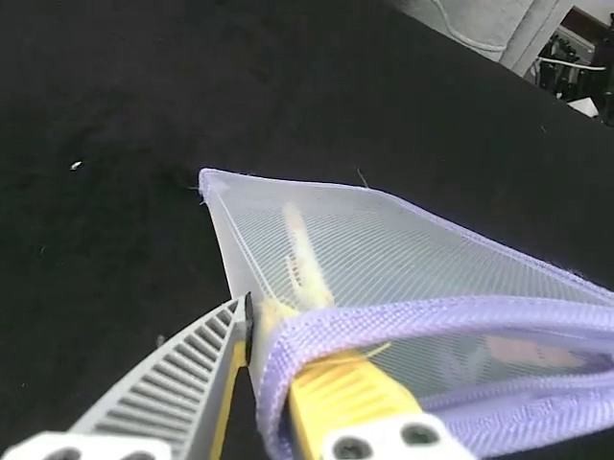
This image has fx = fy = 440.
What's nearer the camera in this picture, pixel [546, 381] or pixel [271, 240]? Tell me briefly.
Closer: pixel [546, 381]
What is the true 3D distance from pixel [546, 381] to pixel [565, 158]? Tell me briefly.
Roughly 29.4cm in a straight line.
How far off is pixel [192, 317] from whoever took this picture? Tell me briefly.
It's 26.1cm away.
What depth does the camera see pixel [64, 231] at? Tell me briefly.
That's 25.9cm.
